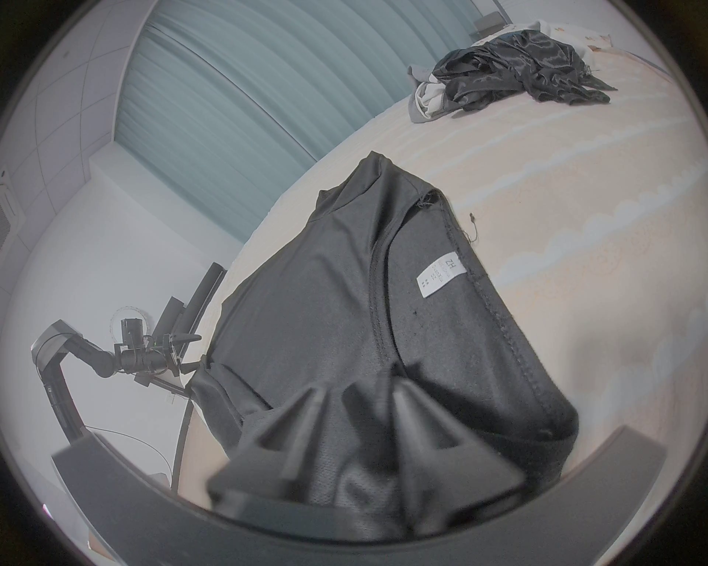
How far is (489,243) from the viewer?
0.348 ft

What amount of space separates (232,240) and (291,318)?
2.67m

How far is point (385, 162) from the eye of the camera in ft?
0.78

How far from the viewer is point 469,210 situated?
13.1 centimetres

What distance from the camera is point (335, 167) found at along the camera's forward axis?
1.879 feet

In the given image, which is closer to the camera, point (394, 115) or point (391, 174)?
point (391, 174)

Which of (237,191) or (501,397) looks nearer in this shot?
(501,397)

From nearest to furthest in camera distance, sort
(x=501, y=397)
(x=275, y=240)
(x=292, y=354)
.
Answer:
(x=501, y=397), (x=292, y=354), (x=275, y=240)

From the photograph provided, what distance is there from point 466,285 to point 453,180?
0.12 meters

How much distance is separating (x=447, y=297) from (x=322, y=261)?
0.535 feet

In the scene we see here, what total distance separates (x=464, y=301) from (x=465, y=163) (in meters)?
0.16

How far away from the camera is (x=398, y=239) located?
165 mm

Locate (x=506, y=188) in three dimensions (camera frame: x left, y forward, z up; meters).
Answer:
(-0.119, 0.115, 0.074)

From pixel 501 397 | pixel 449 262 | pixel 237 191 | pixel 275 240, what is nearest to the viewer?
pixel 501 397

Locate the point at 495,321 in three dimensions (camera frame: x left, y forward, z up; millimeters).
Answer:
(-70, 80, -19)

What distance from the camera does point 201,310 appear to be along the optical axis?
1.85m

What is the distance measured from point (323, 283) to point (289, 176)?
1.80 meters

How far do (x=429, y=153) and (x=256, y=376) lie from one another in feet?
1.18

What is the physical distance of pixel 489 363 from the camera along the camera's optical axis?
0.234ft

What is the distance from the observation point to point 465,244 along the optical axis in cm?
11.5

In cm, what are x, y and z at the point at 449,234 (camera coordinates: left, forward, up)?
(-6.9, 12.7, 3.5)

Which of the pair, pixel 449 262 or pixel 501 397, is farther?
pixel 449 262

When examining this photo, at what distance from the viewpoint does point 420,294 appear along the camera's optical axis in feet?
0.39
